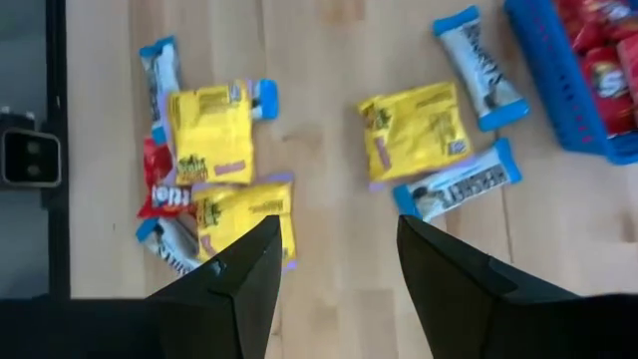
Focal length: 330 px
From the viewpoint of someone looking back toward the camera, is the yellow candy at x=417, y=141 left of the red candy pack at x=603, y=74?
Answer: no
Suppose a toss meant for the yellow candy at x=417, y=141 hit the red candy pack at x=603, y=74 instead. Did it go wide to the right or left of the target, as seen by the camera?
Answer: right
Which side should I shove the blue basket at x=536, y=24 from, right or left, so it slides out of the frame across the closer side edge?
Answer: left
